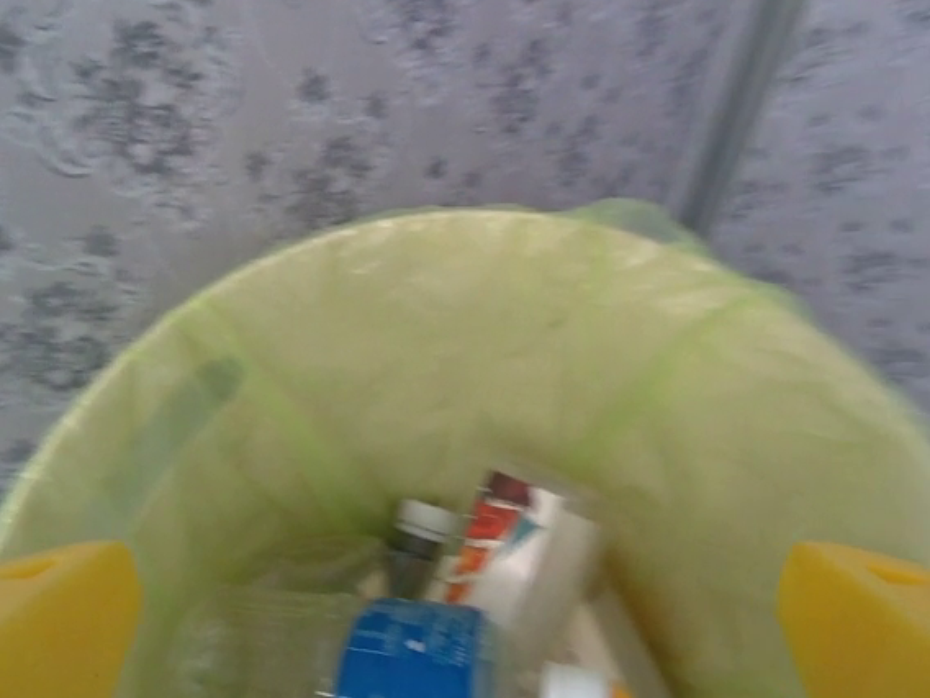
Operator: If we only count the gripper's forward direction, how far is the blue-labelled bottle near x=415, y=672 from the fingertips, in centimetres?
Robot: The blue-labelled bottle near x=415, y=672 is 7.5 centimetres ahead.
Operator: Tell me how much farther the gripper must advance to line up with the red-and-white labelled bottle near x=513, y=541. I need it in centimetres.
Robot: 14.5 centimetres along the approach axis.
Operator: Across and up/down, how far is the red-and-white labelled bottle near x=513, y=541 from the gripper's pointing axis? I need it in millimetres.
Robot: It's 26 millimetres to the right and 129 millimetres down in the gripper's frame.
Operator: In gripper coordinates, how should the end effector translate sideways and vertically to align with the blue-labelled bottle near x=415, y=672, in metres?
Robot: In gripper coordinates, pointing the fingers straight at the blue-labelled bottle near x=415, y=672 calls for a shift of 0.013 metres to the left and 0.121 metres down.
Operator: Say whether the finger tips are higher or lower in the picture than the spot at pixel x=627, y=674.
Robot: The finger tips are higher in the picture.
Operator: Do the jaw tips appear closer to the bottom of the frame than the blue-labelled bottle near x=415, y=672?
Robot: No.
